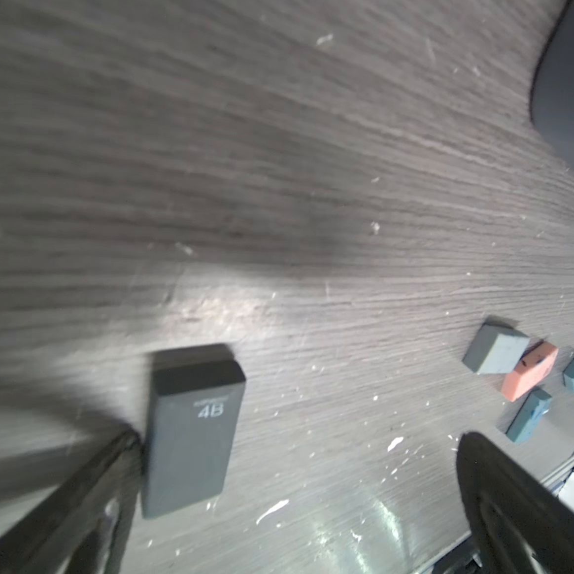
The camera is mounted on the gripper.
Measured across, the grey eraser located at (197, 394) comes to 0.025 m.
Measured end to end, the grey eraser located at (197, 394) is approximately 0.044 m.
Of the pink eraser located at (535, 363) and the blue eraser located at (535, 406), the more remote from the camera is the blue eraser.
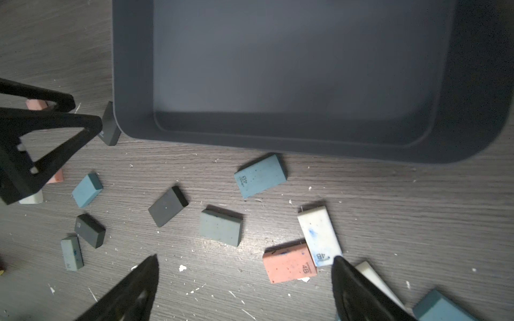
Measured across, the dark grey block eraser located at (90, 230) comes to 0.030 m.
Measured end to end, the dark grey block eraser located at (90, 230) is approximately 0.049 m.
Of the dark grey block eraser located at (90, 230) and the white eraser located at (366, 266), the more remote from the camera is the dark grey block eraser.
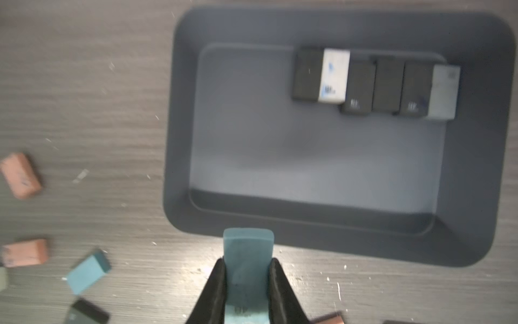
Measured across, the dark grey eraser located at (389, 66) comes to 0.024 m.
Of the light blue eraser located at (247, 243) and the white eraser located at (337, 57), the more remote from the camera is the white eraser.
